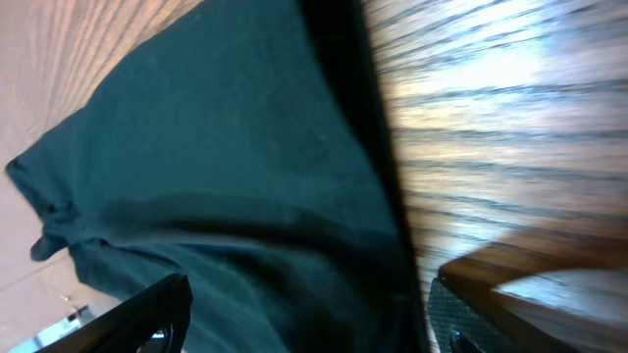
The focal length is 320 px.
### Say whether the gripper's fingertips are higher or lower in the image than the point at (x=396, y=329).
higher

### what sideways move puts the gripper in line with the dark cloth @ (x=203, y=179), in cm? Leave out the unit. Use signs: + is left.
5.5

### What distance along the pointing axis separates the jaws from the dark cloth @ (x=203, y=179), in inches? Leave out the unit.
2.9

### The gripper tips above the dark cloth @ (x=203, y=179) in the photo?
no

